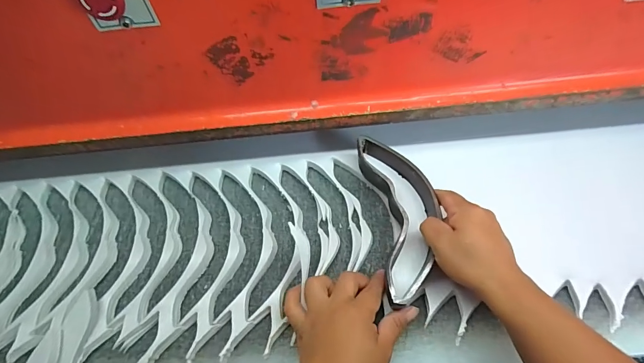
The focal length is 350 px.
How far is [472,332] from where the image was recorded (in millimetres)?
370

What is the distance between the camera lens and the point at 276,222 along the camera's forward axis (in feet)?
1.488

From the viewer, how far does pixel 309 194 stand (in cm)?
47.4

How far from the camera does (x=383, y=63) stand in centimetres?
39.3

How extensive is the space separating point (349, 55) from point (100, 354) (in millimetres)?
424

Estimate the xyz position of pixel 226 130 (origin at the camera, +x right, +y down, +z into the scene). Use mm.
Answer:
(-120, -64, 438)

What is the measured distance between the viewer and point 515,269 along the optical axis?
0.329m

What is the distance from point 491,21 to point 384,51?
0.111m

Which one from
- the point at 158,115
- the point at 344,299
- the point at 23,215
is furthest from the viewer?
the point at 23,215

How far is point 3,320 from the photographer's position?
15.51 inches

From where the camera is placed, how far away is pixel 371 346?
1.046 feet

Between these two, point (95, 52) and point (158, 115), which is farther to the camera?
point (158, 115)

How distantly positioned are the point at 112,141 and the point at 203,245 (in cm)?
17.5

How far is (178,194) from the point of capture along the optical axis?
48.2cm

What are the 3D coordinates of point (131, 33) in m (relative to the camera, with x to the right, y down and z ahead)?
(-0.186, -0.144, 0.341)

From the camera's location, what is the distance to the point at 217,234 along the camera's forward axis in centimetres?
44.9

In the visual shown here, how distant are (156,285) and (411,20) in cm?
40.9

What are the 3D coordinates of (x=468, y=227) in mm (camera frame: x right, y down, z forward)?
(141, 45, 336)

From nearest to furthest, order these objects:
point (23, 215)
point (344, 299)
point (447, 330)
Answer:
point (344, 299)
point (447, 330)
point (23, 215)

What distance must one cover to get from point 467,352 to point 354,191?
0.737 feet

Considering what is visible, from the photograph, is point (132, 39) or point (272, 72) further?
point (272, 72)

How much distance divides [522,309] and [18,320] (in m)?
0.521

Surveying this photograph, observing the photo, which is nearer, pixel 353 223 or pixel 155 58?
pixel 155 58
